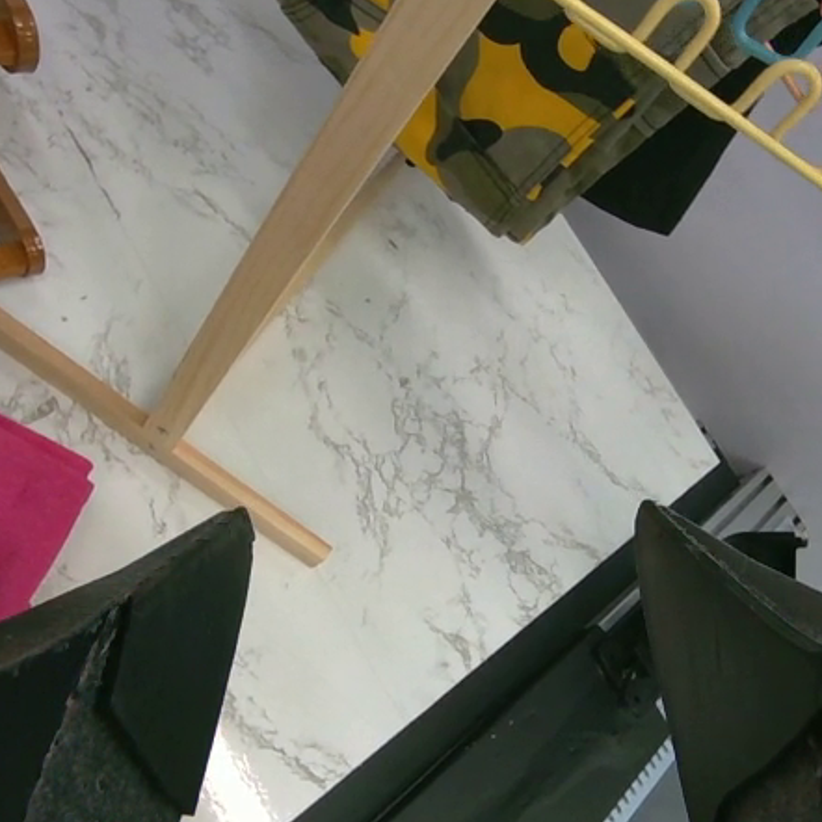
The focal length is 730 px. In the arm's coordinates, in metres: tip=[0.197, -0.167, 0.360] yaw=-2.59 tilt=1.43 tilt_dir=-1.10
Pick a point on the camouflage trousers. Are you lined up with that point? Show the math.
Camouflage trousers: pixel (534, 110)
Going straight down, the gripper lands at: (118, 732)
Gap right in the picture ≈ 0.132 m
Gap up in the picture ≈ 0.350 m
Picture right, in the arm's axes = (cos(yaw), sin(yaw)) = (cos(-2.59), sin(-2.59)) = (-0.852, -0.524)
Picture up, in the arm's axes = (-sin(yaw), cos(yaw)) = (0.524, -0.852)
Move = gap right × picture right + gap up × picture up = 0.132 × (-0.852, -0.524) + 0.350 × (0.524, -0.852) = (0.071, -0.367) m
Goal = tip + move = (0.197, -0.167) + (0.071, -0.367) = (0.268, -0.534) m
Length of the move = √(0.071² + (-0.367)²) = 0.374 m
Lined up (within 0.02 m)? 0.374 ≥ 0.02, so no
